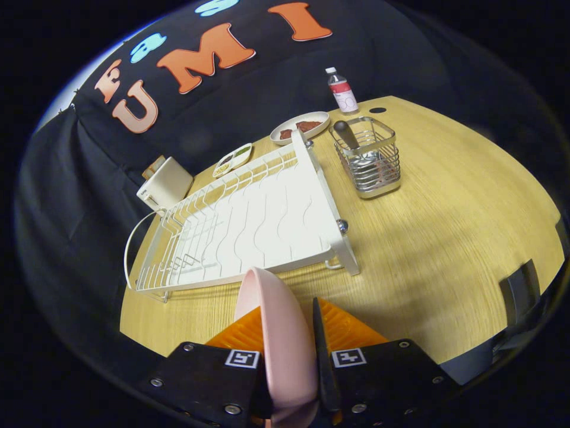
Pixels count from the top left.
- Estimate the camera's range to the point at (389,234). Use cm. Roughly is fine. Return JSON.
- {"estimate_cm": 21}
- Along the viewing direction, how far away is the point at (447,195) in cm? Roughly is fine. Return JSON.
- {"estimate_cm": 19}
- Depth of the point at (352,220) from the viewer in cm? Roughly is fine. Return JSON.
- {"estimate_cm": 25}
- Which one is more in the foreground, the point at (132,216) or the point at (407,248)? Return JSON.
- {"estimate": "point at (407,248)"}
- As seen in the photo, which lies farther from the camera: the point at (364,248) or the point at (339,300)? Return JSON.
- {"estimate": "point at (364,248)"}
